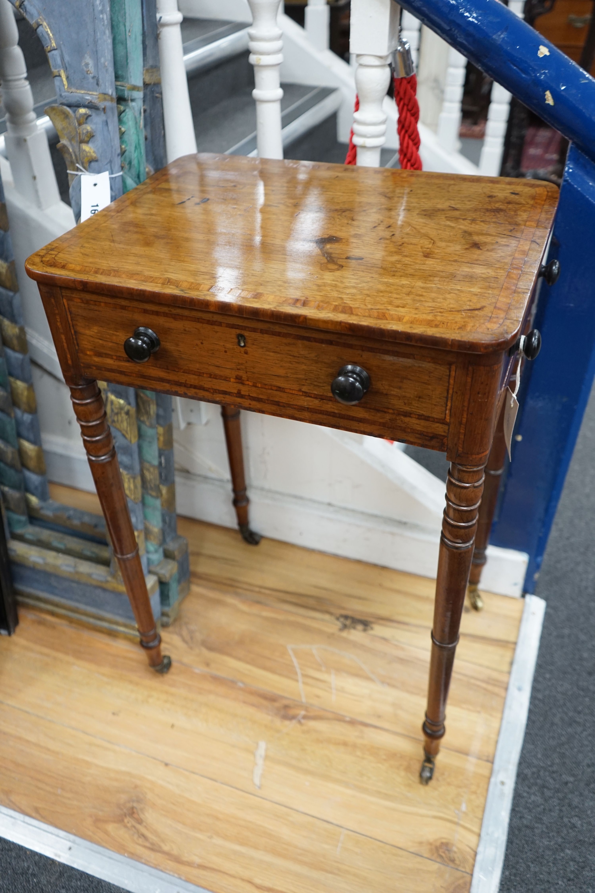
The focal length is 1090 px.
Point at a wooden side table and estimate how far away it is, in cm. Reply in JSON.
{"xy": [308, 324], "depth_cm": 105.9}
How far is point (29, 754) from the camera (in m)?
1.454
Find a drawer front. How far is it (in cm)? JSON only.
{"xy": [267, 367], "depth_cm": 113.0}
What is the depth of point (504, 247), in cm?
113.6
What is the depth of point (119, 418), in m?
1.433
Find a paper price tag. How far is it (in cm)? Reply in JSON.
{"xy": [509, 418], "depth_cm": 121.8}
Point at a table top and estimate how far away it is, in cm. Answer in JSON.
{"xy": [322, 247], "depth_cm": 115.9}
